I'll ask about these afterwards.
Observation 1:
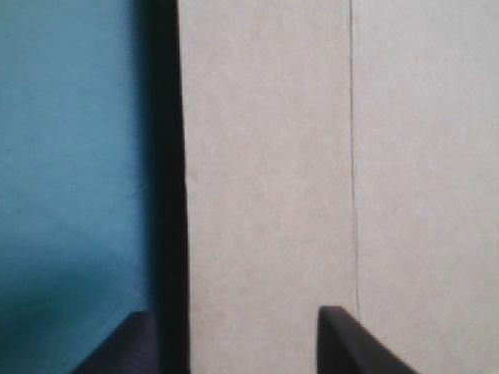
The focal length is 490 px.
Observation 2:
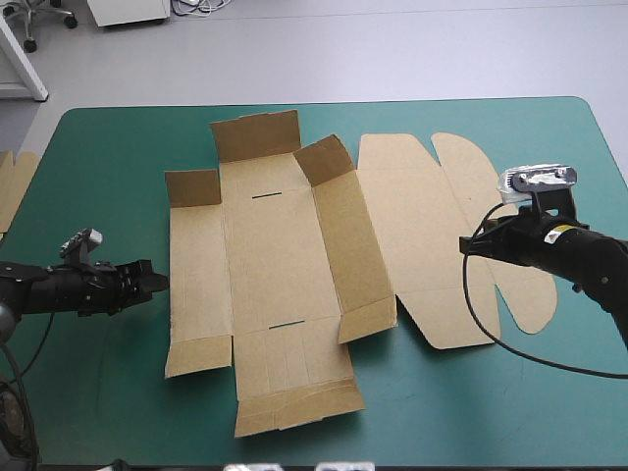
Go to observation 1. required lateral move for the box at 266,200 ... Right.
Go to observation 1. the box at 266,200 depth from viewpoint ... 17.8 cm.
